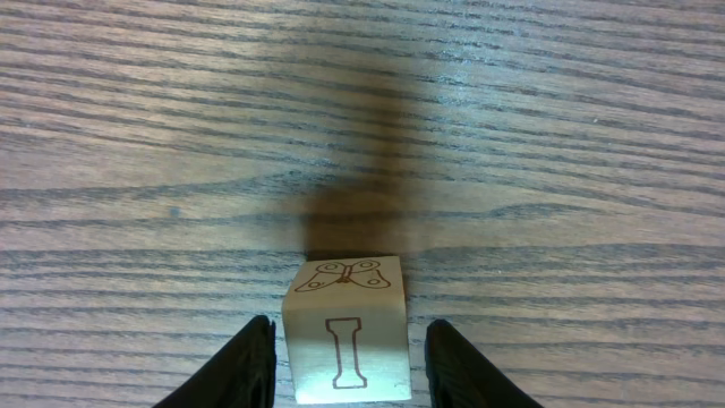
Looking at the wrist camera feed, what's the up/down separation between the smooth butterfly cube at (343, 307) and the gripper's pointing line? up by 13 millimeters
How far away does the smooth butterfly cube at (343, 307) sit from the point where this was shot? 86 millimeters
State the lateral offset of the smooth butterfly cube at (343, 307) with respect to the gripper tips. left by 3 millimeters
